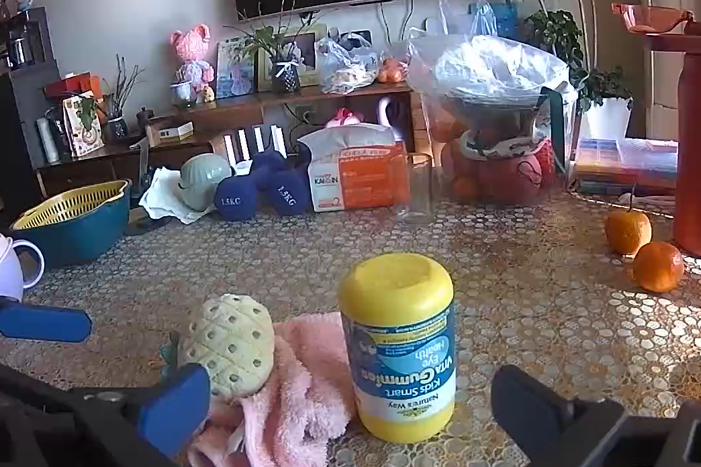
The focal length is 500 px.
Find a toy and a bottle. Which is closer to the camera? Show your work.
Toy: at (229, 344), depth ≈ 29.2 cm
Bottle: at (401, 347), depth ≈ 25.1 cm
Comparison: 25.1 < 29.2
Closer to the camera: bottle
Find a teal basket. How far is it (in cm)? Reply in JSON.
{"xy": [75, 220], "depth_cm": 57.9}
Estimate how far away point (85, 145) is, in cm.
230.9
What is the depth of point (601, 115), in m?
1.567
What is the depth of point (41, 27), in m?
2.262
